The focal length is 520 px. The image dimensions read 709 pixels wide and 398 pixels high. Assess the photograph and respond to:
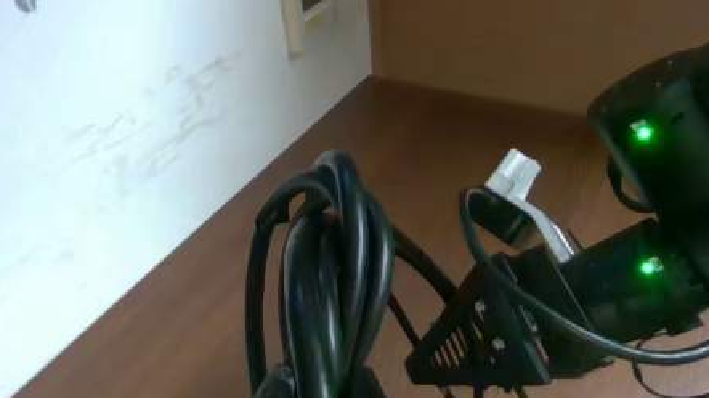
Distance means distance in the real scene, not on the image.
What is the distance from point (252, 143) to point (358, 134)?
18.4 centimetres

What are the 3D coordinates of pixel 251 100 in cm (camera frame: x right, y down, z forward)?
(-14.4, -13.6, 71.6)

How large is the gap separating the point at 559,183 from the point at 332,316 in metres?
0.683

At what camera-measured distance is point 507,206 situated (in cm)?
32.9

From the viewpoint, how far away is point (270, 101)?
2.483ft

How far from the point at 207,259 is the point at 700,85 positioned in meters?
0.540

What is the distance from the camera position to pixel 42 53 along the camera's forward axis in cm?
45.0

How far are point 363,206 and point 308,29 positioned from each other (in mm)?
722

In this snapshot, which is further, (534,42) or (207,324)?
(534,42)

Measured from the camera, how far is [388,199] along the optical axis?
711 millimetres

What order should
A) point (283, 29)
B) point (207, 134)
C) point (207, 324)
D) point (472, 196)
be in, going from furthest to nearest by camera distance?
point (283, 29) > point (207, 134) > point (207, 324) > point (472, 196)

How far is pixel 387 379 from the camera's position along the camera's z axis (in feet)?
1.636

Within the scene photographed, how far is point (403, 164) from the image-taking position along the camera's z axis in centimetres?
77.3

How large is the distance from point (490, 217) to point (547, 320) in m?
0.091

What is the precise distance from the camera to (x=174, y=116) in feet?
1.977

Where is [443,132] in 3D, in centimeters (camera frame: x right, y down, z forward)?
(13.9, -10.5, 83.2)

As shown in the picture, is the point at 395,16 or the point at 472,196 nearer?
the point at 472,196

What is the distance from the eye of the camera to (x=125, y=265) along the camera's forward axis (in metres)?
0.595

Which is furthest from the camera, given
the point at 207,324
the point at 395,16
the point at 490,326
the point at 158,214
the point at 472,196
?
the point at 395,16

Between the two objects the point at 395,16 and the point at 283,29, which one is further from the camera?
the point at 395,16

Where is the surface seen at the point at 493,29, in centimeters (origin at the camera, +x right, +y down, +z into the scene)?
(22.0, -27.0, 84.5)

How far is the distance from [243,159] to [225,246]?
13.9 centimetres

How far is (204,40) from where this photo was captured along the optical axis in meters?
0.615
